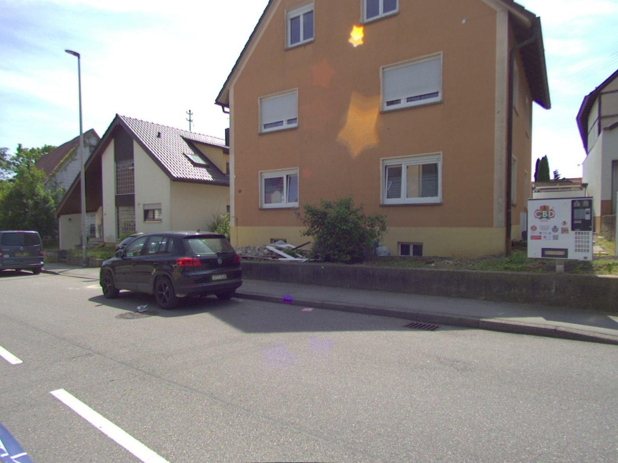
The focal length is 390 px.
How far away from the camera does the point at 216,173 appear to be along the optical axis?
2316cm

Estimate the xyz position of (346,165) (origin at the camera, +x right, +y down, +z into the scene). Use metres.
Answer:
(1.23, -2.11, 12.76)

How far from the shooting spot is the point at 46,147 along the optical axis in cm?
7125

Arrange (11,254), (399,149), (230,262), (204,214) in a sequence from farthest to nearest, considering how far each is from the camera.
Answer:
(204,214) → (11,254) → (399,149) → (230,262)

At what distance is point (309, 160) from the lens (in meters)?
13.5

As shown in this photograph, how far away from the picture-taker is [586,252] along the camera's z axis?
21.6 feet

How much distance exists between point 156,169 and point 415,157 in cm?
1478

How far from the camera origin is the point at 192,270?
7.78 m

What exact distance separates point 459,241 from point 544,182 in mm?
10599

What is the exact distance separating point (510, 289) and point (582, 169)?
18.3 metres

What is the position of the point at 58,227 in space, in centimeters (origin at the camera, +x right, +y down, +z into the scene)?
(-2182, -34, 3264)

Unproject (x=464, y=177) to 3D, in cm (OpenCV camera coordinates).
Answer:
(427, -144, 1080)

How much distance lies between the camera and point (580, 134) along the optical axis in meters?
30.7

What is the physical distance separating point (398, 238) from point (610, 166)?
9751 millimetres

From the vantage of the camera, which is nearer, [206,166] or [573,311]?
[573,311]

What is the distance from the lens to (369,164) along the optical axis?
40.4 ft

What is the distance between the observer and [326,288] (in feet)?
31.2

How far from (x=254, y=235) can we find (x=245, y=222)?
69 centimetres

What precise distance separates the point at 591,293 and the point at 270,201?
10.5 meters

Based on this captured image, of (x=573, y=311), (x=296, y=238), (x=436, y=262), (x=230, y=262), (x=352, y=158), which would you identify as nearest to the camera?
(x=573, y=311)

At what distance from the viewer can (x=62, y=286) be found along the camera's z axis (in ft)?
41.2

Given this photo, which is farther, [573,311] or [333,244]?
[333,244]

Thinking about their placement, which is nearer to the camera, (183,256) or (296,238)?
(183,256)
